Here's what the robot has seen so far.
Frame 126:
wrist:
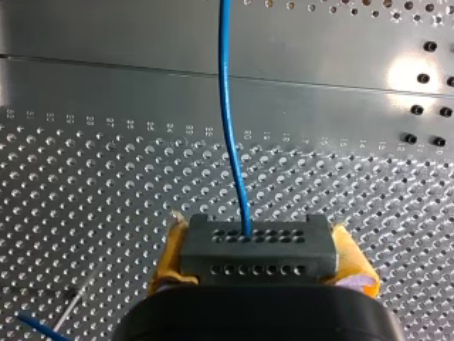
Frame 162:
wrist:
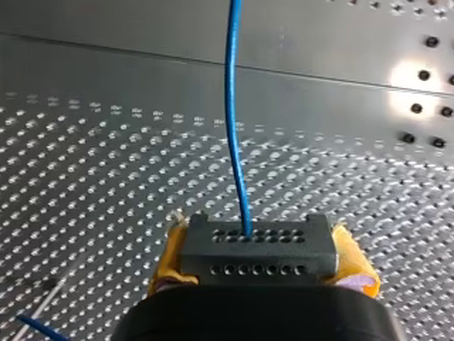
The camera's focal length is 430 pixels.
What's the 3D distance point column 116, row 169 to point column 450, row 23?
Approximately 345 millimeters

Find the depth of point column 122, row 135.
Approximately 428 millimeters

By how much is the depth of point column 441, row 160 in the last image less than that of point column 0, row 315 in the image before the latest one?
98 millimeters

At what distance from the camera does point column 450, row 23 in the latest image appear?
Approximately 381 millimeters

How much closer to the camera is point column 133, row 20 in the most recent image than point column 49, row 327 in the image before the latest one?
117 millimeters

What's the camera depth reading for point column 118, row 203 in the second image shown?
Approximately 450 millimeters

